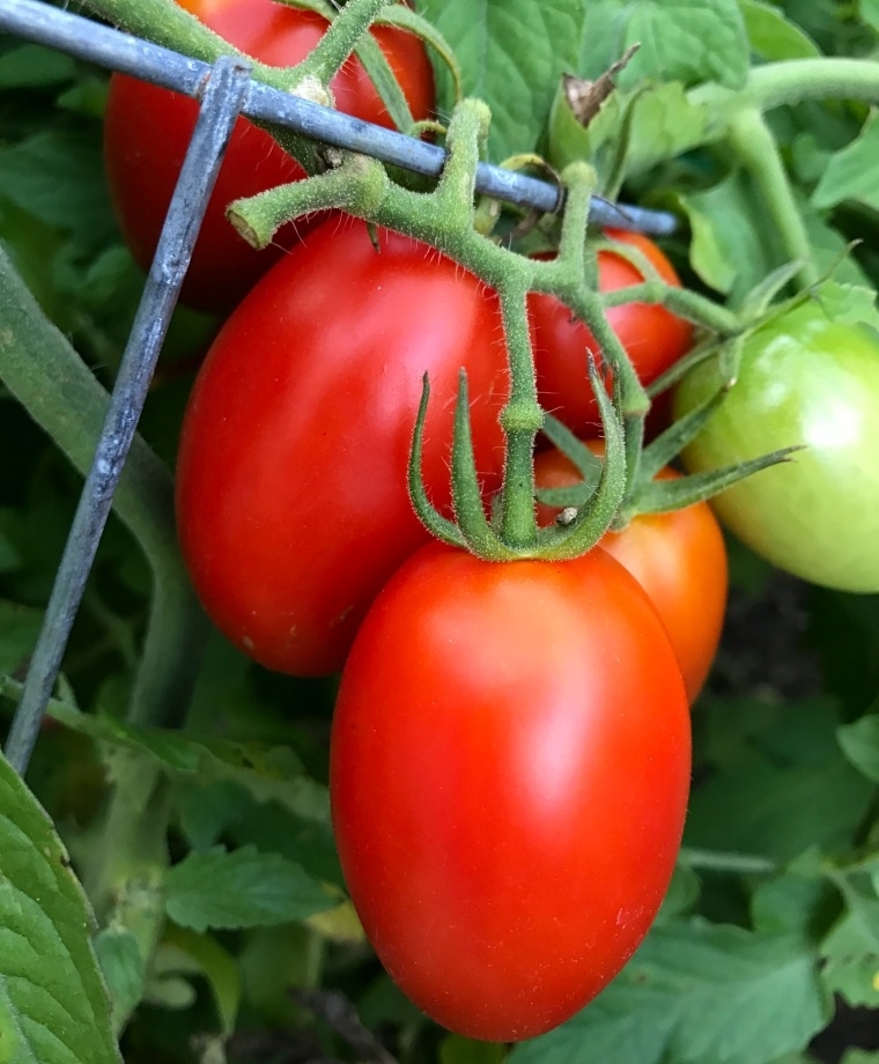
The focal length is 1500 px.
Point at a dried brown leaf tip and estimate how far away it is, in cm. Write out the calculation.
Location: (593, 90)
Endpoints: (571, 110), (640, 45)
Size in pixels = √((640 − 571)² + (110 − 45)²) = 95 px
Real size ≈ 1.5 cm
Depth = focal length × real size ÷ size in pixels = 1500 × 1.5 ÷ 95 = 23.7 cm
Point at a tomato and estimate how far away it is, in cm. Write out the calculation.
Location: (507, 783)
Endpoints: (496, 1040), (517, 561)
Size in pixels = √((517 − 496)² + (1040 − 561)²) = 479 px
Real size ≈ 6.6 cm
Depth = focal length × real size ÷ size in pixels = 1500 × 6.6 ÷ 479 = 20.7 cm
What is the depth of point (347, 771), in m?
0.215
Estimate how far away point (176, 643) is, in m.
0.269
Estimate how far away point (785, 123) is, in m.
0.301
